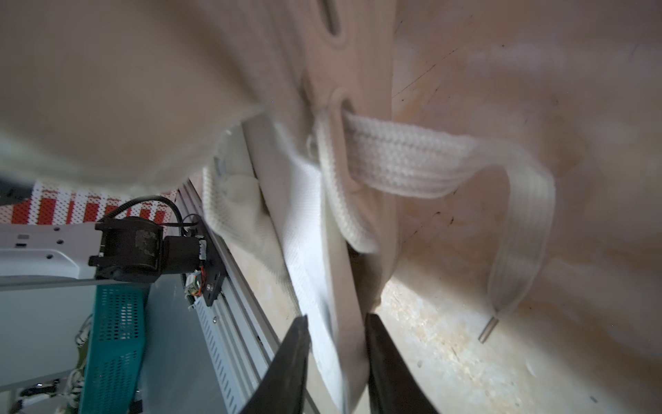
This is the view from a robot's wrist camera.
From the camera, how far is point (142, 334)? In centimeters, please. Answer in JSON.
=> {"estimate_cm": 62}
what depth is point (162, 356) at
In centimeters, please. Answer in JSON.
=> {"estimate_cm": 53}
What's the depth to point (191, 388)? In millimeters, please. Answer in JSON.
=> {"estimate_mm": 404}
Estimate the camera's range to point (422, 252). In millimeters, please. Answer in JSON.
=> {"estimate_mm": 171}
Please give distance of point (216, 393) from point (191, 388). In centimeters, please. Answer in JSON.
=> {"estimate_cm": 10}
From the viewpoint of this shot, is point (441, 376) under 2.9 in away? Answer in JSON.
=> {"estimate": false}
